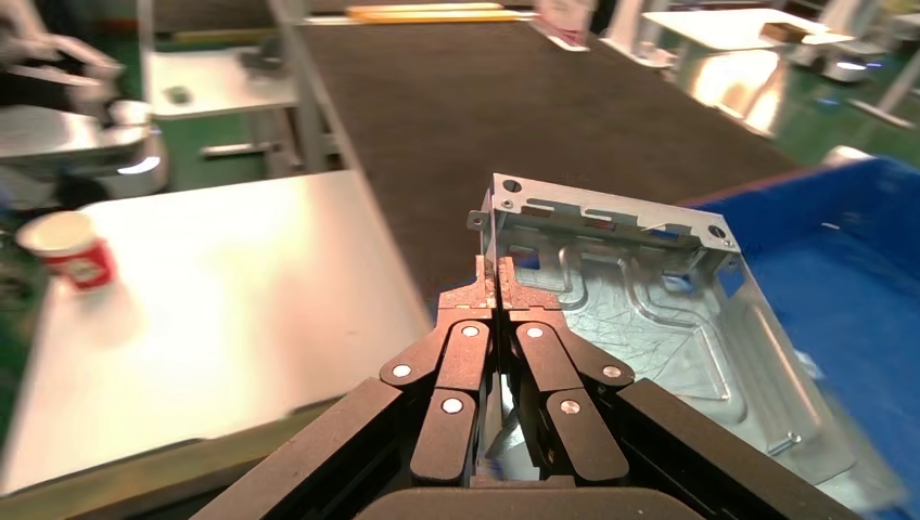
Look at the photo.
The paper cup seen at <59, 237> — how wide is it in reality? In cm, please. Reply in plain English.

The real width of the paper cup seen at <59, 237> is roughly 8.4 centimeters.

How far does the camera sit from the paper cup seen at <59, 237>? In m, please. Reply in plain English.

The range from the camera to the paper cup seen at <59, 237> is 0.667 meters.

